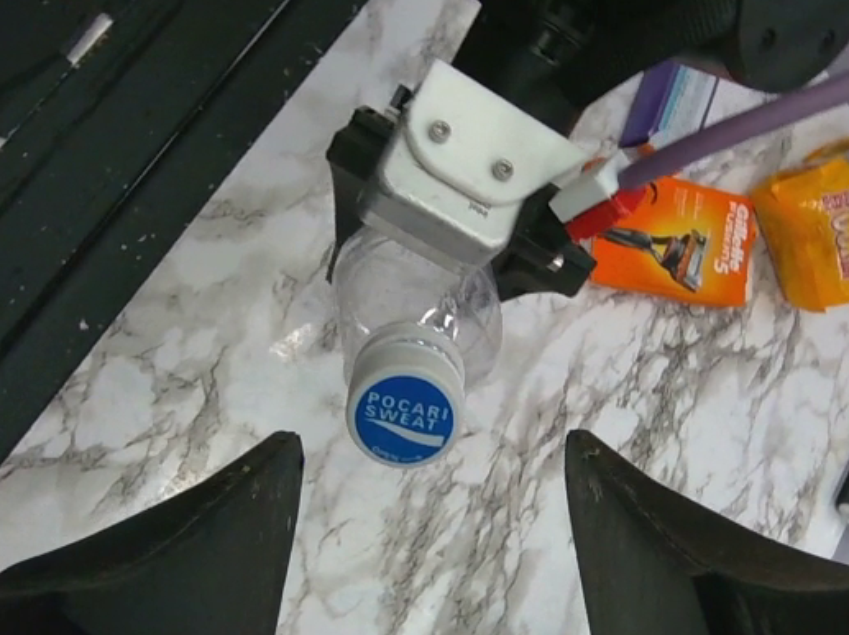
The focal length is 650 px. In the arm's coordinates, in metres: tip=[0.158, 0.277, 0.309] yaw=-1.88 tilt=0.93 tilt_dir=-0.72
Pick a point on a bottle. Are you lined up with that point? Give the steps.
Bottle: pixel (408, 388)
Going straight down, the gripper lands at: (403, 438)
Offset right in the image ≈ 0.000 m
Offset up in the image ≈ 0.013 m
Image right, in the arm's axes = (cos(yaw), sin(yaw)) = (cos(-1.88), sin(-1.88)) = (-0.304, -0.953)
Image up, in the arm's axes = (-sin(yaw), cos(yaw)) = (0.953, -0.304)
Move = offset right · image right + offset up · image up = 0.000 · (-0.304, -0.953) + 0.013 · (0.953, -0.304) = (0.012, -0.004) m
New position = tip + move = (0.158, 0.277) + (0.012, -0.004) = (0.170, 0.273) m
Length of the move = √(0.012² + (-0.004)²) = 0.013 m
Lined up (within 0.02 m)? 0.013 < 0.02, so yes
